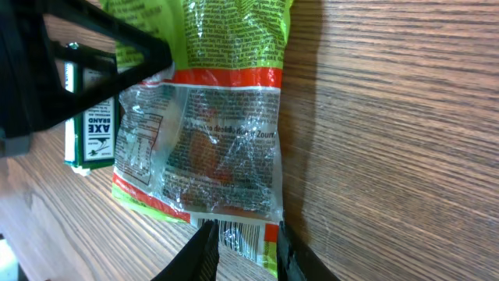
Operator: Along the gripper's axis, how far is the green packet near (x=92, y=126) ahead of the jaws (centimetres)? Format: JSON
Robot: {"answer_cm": 11.0}
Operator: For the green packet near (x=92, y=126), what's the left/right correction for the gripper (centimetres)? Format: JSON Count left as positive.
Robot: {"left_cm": 12.2}
